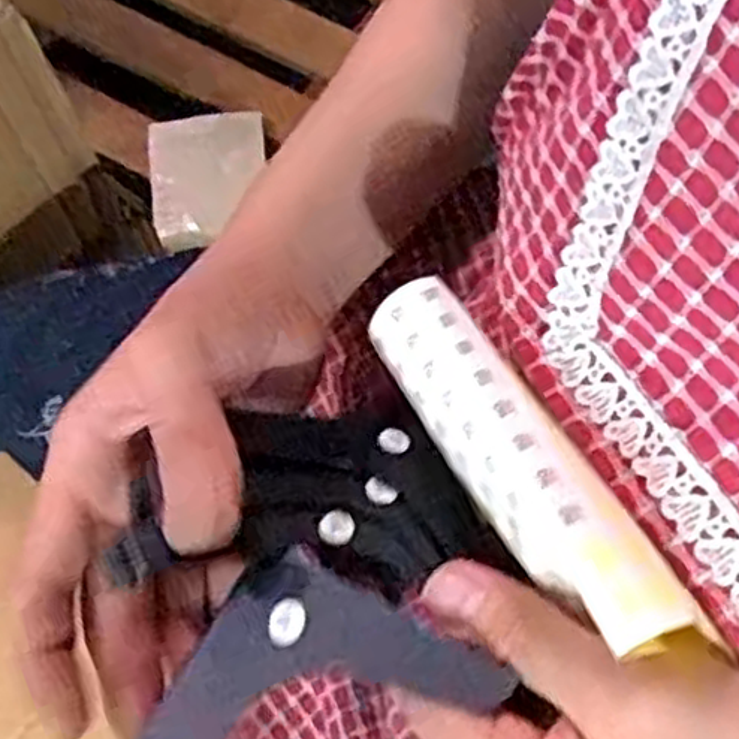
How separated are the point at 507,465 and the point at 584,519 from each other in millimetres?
24

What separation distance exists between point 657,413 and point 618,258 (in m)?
0.042

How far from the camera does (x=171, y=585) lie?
1.064 ft

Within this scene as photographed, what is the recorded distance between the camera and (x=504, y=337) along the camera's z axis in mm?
342

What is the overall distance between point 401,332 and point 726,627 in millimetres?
117

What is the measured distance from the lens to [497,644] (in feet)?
0.859

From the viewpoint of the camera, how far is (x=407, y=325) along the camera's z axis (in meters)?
0.287

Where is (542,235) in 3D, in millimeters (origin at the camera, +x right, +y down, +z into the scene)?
(48, -38, 271)

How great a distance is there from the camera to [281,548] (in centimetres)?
29.2

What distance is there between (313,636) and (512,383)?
9.0cm

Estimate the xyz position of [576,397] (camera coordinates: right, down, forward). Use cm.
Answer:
(5.7, 0.7, 26.8)

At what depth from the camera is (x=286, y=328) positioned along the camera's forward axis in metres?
0.339

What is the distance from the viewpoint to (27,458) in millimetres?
545

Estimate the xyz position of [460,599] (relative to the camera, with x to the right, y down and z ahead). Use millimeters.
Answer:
(25, 63, 273)

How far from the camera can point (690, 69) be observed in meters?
0.220

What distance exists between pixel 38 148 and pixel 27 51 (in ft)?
0.225

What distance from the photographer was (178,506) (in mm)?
271
